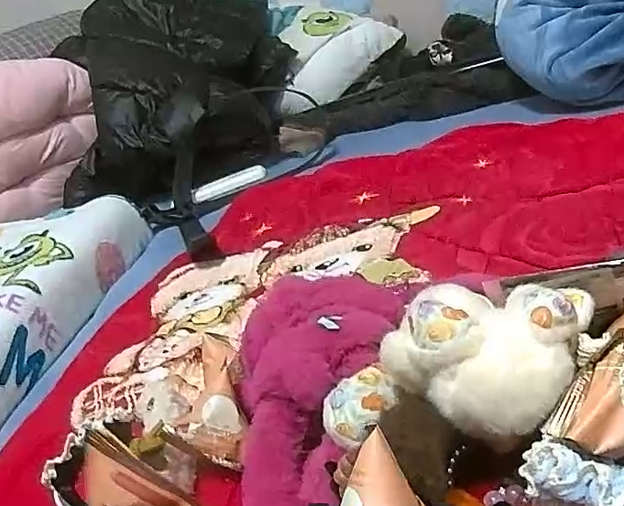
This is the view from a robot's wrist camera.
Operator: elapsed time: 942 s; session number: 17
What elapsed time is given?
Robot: 942 s
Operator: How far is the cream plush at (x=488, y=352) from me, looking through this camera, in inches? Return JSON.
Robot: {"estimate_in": 7.5}
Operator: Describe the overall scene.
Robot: This looks like a cluttered bed covered with a bright blanket that has cartoon characters on it. Fluffy items and shiny orange-brown packets are gathered near the front. Puffy clothing and cushions with printed green characters are piled toward the back and left.
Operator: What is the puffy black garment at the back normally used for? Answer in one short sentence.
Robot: It is worn to keep a person warm in cold weather.
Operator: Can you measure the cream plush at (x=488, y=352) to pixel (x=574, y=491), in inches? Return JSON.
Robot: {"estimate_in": 2.4}
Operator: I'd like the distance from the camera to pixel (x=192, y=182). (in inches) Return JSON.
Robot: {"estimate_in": 37.8}
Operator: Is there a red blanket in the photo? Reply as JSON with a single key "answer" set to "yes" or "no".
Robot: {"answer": "yes"}
